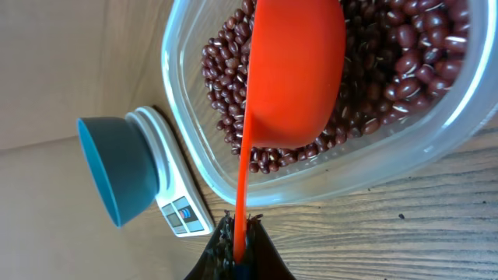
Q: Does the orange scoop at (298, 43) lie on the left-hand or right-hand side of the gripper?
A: Right.
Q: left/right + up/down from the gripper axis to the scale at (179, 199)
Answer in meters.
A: The alignment correction needed for the scale at (179, 199) in the end effector's frame is 0.100 m to the left and 0.161 m down.
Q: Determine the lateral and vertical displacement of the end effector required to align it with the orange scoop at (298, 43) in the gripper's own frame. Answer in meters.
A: In the gripper's frame, pointing the fingers straight at the orange scoop at (298, 43) calls for a shift of 0.017 m to the right and 0.065 m up.
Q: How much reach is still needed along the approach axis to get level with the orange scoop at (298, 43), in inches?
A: Roughly 0.8 in.
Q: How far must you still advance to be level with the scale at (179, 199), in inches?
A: 8.9 in more.
